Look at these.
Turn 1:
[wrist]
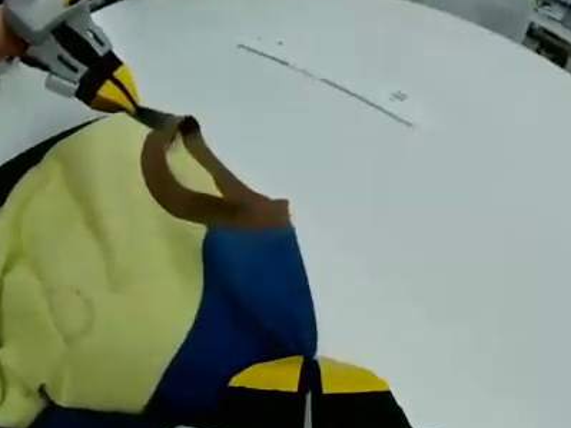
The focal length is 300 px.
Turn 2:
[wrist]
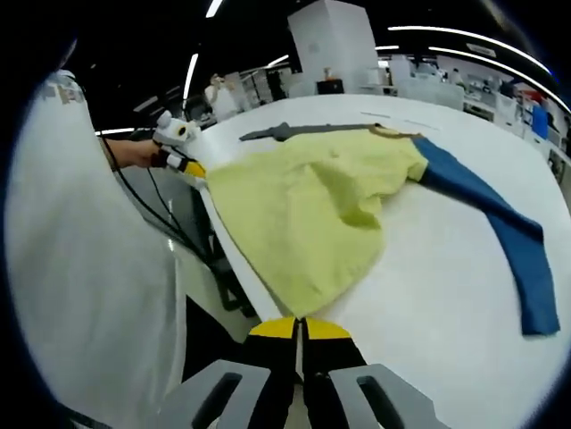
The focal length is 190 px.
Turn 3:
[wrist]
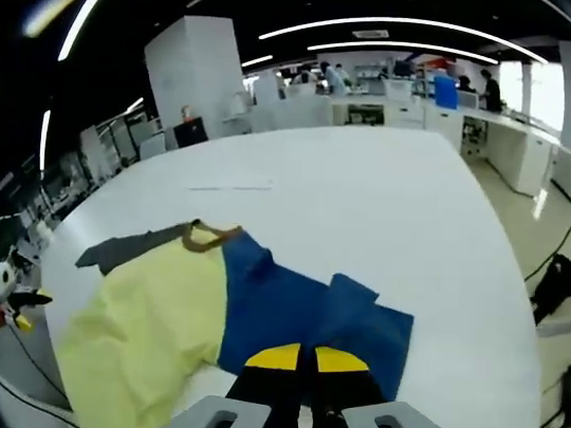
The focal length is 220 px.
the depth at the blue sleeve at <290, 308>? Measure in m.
0.223
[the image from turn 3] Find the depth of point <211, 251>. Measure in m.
0.334
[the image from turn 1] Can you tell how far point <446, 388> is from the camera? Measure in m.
0.112
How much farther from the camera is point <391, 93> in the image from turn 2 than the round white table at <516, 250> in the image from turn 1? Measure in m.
1.905
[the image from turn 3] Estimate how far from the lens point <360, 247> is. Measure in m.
0.286
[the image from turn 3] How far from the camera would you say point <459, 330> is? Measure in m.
0.152
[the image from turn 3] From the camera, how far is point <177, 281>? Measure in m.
0.289
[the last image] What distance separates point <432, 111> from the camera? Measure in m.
1.621
